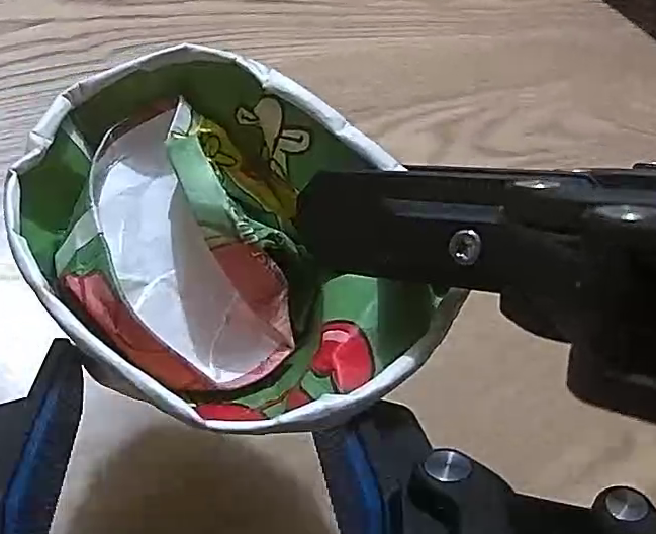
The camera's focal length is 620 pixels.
Q: Is the camera closer to the point at (x=416, y=152) than to the point at (x=97, y=192)?
A: nope
Q: Where along the depth axis is the point at (x=142, y=438), counting from the camera? Round it.
A: 7 in
Q: Please tell me the depth of the point at (x=417, y=412) as seen from the camera. Round it.
A: 8 in
Q: How far is the point at (x=632, y=81) from where the picture was taken? Round it.
A: 18 in
Q: depth from camera for the point at (x=148, y=303)
Round it.
A: 4 in
Q: What is the direct line distance between the point at (x=97, y=192) and the point at (x=632, y=81)? Round it.
A: 19 in
Q: What's the straight distance from the point at (x=142, y=438) over to the point at (x=435, y=299)? Round it.
A: 4 in
